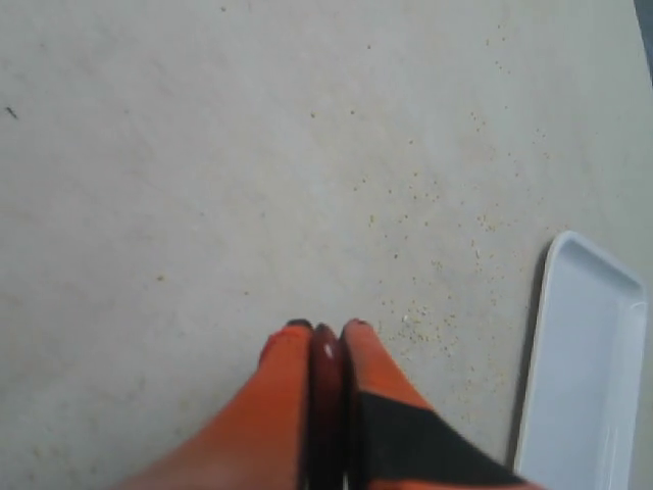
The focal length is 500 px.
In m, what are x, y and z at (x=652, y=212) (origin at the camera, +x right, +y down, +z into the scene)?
(0.301, -0.009, 0.466)

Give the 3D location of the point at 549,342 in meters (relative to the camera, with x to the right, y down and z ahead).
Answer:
(0.145, 0.078, 0.328)

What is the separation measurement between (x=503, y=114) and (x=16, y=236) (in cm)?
25.1

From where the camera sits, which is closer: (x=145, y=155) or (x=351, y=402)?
(x=351, y=402)

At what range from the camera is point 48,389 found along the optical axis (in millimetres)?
137

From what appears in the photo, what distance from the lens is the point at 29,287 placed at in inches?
5.26

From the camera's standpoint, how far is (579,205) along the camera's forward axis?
0.360 meters

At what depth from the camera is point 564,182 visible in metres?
0.345

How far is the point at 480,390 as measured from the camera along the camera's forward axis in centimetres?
27.8

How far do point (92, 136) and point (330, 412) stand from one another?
0.337ft

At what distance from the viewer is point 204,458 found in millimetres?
64

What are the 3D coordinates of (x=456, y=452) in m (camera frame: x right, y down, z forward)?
(0.018, 0.031, 0.068)

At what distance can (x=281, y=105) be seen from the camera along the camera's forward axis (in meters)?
0.187

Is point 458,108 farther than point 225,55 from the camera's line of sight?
Yes

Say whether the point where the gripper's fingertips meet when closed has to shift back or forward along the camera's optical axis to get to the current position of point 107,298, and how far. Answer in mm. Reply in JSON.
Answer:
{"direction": "forward", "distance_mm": 27}

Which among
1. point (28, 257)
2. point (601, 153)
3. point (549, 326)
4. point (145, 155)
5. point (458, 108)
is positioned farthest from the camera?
point (601, 153)

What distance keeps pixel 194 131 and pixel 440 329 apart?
15.9 cm

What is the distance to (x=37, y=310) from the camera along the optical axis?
13.5 cm

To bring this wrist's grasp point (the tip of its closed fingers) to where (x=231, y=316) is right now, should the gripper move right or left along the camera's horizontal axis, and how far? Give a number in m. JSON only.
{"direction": "left", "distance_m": 0.034}

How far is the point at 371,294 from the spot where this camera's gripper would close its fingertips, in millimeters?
103

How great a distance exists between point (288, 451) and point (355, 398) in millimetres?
19

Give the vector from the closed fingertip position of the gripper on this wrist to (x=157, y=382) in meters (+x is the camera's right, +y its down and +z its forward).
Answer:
(-0.054, 0.018, 0.037)

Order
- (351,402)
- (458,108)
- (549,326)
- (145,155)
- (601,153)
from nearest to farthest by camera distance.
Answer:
(351,402) < (145,155) < (458,108) < (549,326) < (601,153)

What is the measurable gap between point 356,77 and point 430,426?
0.542 ft

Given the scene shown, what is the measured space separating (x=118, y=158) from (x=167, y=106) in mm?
23

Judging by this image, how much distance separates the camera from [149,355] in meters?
0.155
